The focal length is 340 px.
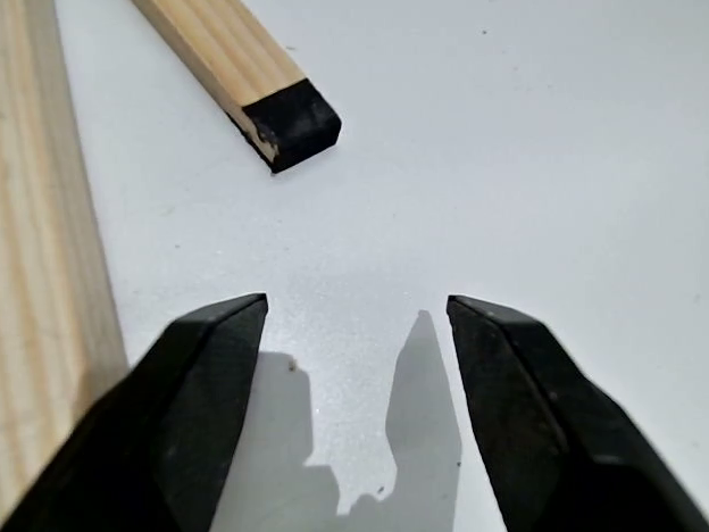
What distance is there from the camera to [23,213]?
0.094 meters

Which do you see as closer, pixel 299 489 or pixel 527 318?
pixel 527 318

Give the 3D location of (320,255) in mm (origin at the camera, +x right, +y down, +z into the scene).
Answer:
(-12, -4, 128)

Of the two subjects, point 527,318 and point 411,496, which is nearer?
point 527,318

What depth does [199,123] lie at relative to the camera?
0.137 meters

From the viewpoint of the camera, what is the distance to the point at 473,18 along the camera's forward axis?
184 mm

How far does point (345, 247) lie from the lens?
0.130 meters

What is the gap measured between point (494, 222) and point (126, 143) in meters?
0.145

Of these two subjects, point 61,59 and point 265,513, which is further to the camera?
point 61,59

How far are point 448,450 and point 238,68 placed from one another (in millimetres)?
154

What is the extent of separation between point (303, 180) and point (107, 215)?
0.224 feet

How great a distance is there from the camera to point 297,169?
138 millimetres

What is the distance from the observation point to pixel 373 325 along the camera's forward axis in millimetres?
122

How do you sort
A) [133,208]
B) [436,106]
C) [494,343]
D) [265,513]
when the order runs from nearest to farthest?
1. [494,343]
2. [265,513]
3. [133,208]
4. [436,106]

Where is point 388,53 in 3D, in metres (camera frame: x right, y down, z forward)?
(0.016, -0.098, 0.165)

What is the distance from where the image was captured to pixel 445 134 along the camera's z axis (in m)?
0.157

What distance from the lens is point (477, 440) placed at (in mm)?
81

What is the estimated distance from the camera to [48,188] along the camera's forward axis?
3.88 inches

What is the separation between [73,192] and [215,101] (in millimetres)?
62

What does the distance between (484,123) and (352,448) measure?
0.488 feet

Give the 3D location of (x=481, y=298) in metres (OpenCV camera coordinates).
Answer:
(0.038, 0.010, 0.103)

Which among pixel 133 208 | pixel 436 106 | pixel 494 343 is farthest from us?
pixel 436 106

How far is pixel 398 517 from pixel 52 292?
0.379ft
